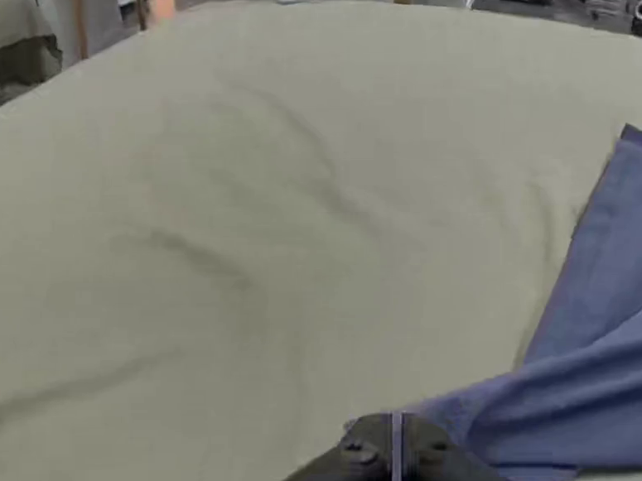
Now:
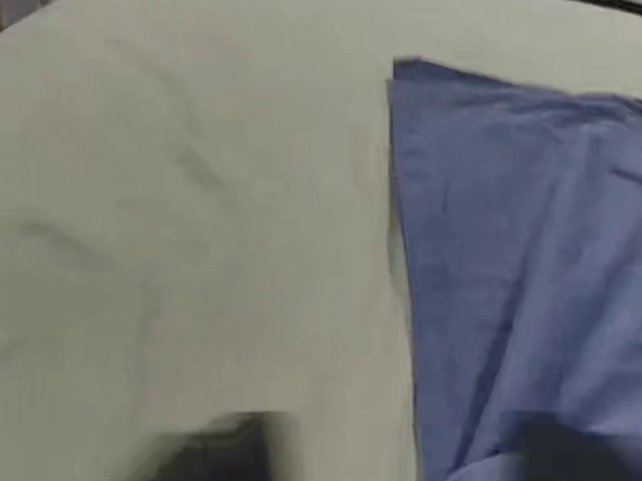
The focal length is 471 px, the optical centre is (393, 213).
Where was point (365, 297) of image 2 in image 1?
[507, 323]
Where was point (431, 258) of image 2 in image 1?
[563, 289]
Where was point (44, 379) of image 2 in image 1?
[184, 391]
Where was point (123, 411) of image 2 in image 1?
[274, 426]
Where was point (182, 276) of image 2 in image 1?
[326, 297]
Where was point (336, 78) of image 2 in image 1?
[450, 114]
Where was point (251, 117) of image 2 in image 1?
[374, 148]
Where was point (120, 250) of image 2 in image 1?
[258, 269]
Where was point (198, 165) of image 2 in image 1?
[328, 192]
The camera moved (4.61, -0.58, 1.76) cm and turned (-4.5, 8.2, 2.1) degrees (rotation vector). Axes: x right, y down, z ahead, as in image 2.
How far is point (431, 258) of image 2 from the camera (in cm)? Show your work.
Match in image 1: (563, 289)
Lens distortion: too large to triangulate
Depth ≈ 29.2 cm
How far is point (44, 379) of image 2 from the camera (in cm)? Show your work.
Match in image 1: (184, 391)
Lens distortion: too large to triangulate
Depth ≈ 19.6 cm
